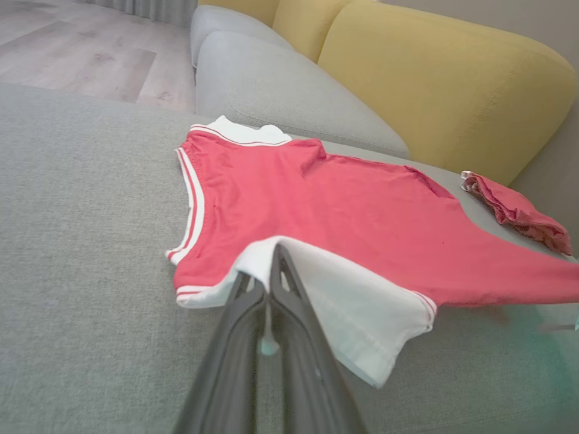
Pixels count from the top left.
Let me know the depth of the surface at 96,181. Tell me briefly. Its depth is about 262 mm.
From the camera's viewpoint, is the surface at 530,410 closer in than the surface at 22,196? No
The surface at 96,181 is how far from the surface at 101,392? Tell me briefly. That's roughly 187 mm.
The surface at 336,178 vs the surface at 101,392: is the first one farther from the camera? Yes
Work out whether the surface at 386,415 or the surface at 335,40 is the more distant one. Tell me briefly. Farther: the surface at 335,40
